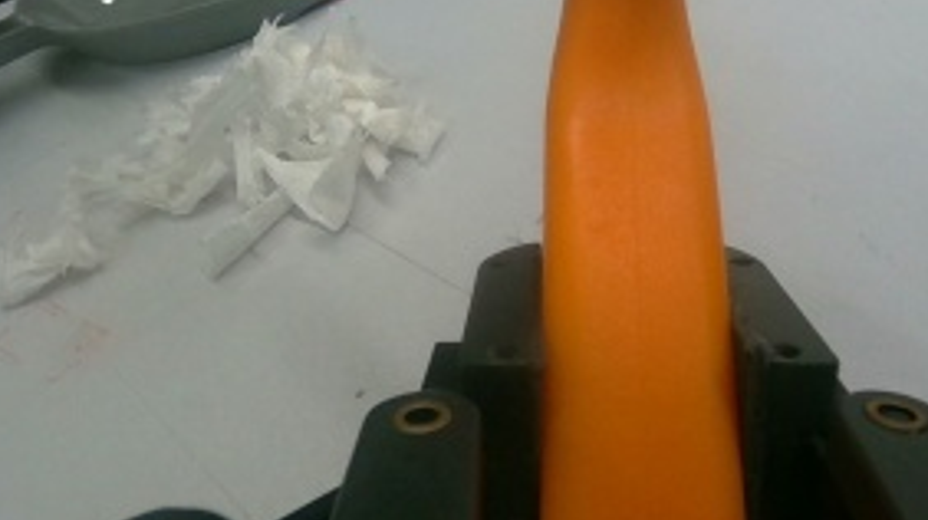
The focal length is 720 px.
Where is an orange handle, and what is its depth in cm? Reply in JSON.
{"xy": [643, 459], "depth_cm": 7.7}
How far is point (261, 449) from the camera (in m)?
0.208
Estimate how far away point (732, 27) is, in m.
0.324
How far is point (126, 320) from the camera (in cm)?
25.6
